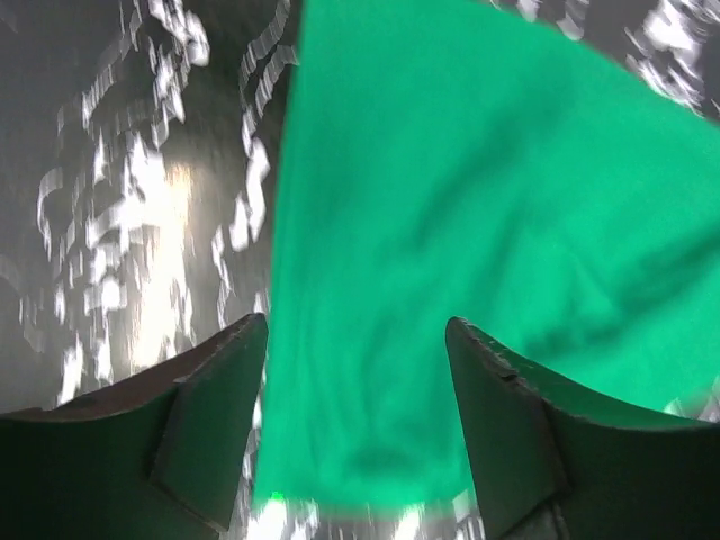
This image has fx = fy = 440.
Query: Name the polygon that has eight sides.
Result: A polygon with eight sides is called an octagon.
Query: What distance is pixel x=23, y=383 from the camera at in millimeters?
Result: 240 mm
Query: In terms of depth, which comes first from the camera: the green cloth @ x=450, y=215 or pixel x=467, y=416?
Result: Pixel x=467, y=416
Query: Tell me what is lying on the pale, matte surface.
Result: The surface is actually dark and shiny; a green cloth lies on it.
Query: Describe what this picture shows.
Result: A green cloth lies on a dark, shiny surface with bright reflections, seen between two black gripper fingers.
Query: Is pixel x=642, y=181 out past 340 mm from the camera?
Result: No
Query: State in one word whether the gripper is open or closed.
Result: Open
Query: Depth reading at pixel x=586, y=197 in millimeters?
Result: 265 mm
